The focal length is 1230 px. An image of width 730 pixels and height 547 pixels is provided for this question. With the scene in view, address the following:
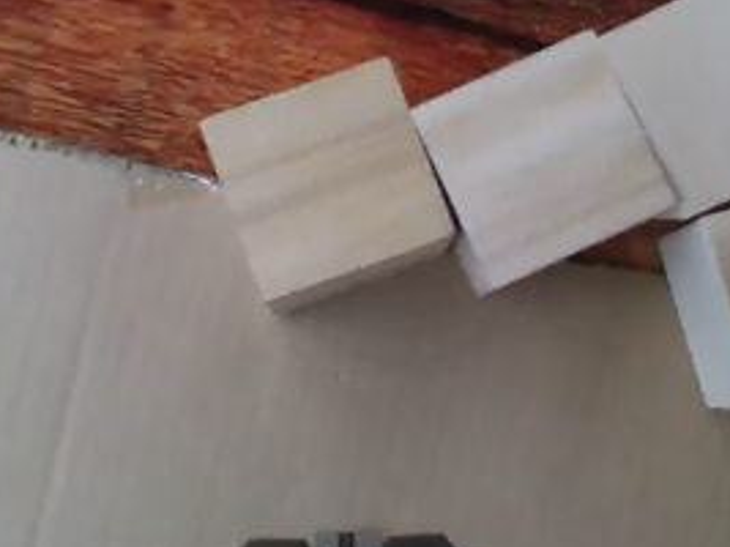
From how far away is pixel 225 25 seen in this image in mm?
424

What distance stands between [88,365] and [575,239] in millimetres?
172

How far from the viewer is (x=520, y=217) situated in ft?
1.19

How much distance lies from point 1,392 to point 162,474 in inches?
2.42

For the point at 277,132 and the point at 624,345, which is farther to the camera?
the point at 624,345

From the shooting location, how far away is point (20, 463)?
1.392 feet

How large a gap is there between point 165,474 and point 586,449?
14.3 cm

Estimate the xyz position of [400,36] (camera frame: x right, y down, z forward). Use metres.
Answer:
(0.012, -0.082, 0.423)

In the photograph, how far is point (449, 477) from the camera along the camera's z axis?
422mm

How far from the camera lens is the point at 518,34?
1.387 ft

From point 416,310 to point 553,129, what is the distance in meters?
0.09

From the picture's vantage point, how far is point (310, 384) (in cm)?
42.2

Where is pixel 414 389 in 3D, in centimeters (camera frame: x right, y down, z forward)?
(1.7, 3.9, 42.2)

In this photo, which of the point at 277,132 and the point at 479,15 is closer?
the point at 277,132

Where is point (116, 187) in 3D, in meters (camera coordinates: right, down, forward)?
(-0.085, -0.030, 0.422)

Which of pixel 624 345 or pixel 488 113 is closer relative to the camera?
pixel 488 113

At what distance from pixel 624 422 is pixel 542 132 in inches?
4.50

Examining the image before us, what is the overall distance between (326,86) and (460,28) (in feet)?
0.26

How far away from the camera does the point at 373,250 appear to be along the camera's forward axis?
0.36m

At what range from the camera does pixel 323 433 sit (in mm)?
422

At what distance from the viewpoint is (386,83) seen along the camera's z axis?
36.5 cm
